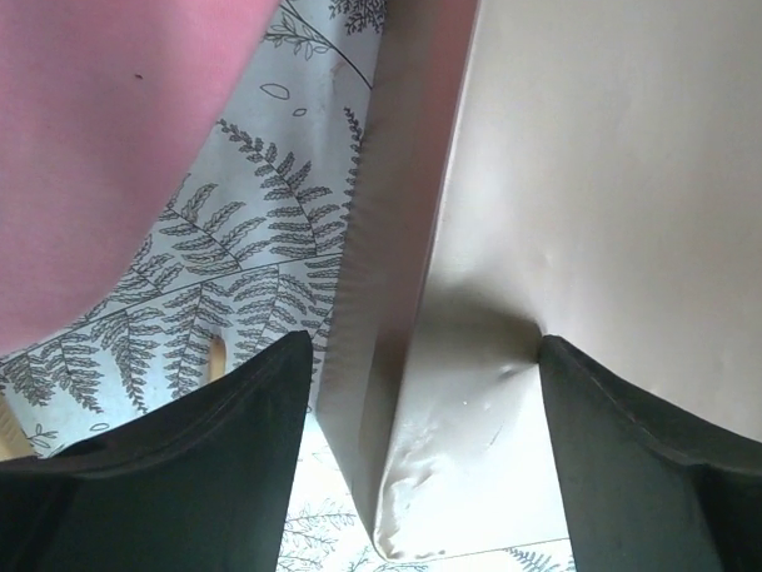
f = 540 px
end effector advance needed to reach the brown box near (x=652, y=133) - 4.3 cm
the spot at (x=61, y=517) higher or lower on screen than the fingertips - lower
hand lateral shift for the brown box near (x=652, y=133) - 6.2 cm to the right
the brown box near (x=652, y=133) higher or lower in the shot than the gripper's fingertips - higher
